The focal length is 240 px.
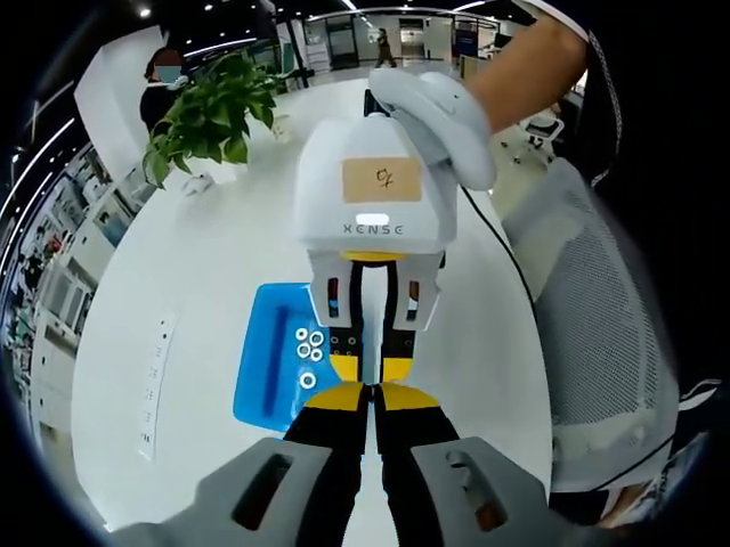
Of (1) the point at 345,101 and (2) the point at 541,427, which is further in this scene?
(1) the point at 345,101

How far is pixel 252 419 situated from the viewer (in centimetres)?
19.0

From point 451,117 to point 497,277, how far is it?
0.297m

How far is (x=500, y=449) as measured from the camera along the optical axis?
0.611 feet

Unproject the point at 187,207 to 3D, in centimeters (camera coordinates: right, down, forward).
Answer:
(-51.9, -19.1, 52.3)

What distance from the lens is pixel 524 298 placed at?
0.286 metres

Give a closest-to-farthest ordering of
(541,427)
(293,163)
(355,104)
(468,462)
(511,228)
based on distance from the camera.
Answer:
(468,462), (541,427), (511,228), (293,163), (355,104)

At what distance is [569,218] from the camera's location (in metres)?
0.259

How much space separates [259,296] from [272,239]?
159mm

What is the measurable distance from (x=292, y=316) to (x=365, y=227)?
0.860ft

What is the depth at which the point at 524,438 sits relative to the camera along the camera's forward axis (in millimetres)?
187

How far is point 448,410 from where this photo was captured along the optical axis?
0.224 m

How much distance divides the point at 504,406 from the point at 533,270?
9.04 inches

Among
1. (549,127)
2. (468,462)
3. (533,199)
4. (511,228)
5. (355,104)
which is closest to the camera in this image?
(468,462)

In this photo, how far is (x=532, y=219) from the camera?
1.043 ft

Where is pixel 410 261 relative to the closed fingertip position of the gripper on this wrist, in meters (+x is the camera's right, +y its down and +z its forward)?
(0.021, -0.067, 0.030)

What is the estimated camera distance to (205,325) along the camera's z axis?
311mm

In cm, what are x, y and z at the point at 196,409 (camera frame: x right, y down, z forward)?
(-24.4, 19.0, 23.4)

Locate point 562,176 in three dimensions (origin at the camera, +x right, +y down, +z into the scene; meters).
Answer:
(0.279, -0.143, 0.243)

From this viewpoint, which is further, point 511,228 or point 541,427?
point 511,228

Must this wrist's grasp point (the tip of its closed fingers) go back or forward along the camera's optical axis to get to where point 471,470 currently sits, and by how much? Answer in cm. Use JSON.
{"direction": "back", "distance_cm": 7.3}

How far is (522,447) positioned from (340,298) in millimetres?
268

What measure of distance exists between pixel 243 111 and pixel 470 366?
0.665 m

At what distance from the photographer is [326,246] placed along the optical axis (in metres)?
0.083

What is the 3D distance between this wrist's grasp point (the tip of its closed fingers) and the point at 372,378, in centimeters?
15.1

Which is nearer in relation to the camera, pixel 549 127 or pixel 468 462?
pixel 468 462

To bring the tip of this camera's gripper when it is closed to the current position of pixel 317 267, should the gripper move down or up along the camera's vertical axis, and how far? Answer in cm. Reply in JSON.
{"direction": "up", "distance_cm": 6.3}
